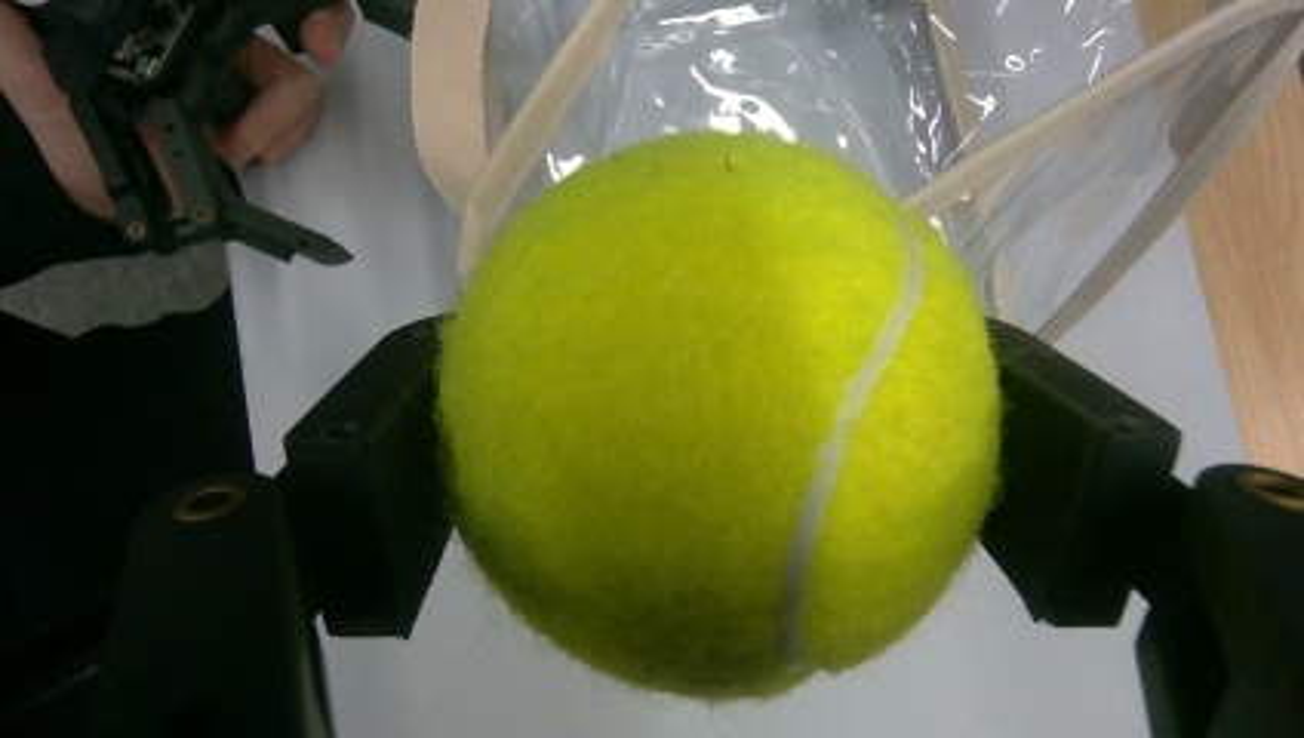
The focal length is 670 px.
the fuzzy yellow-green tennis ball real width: 0.07 meters
